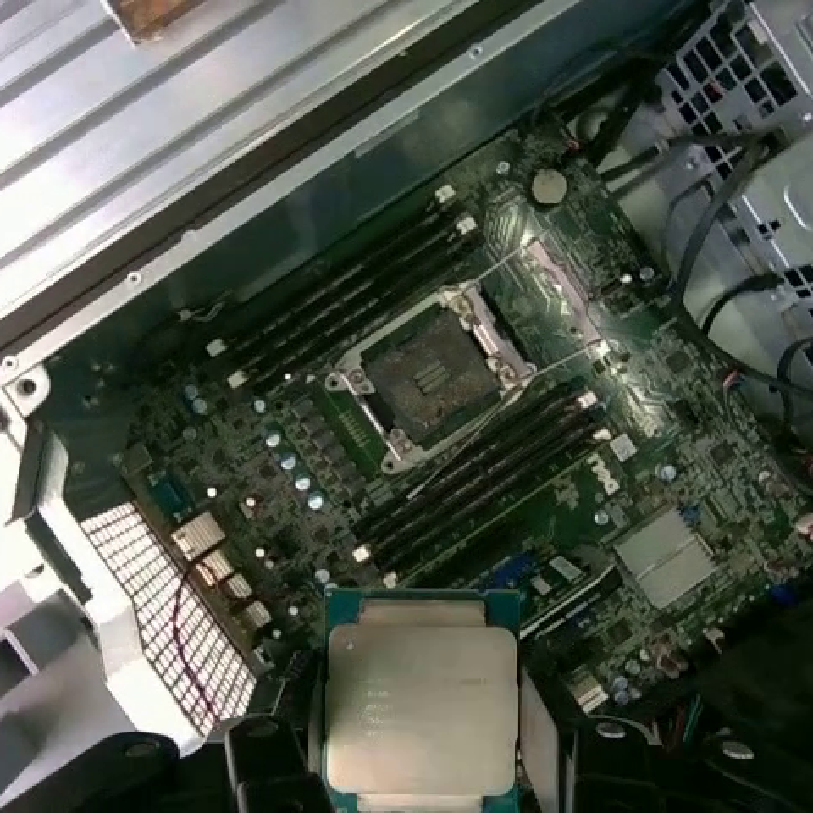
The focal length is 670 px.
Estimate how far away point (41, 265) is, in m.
0.386
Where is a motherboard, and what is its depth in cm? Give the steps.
Pixel: (470, 402)
Edges: (321, 255), (599, 706)
Size in the image = √((599 - 321)² + (706 - 255)²) = 530 px
True size ≈ 29.4 cm
Distance = focal length × true size / size in the image = 670 × 29.4 / 530 = 37.2 cm
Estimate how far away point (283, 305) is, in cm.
37.1
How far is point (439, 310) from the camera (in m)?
0.374
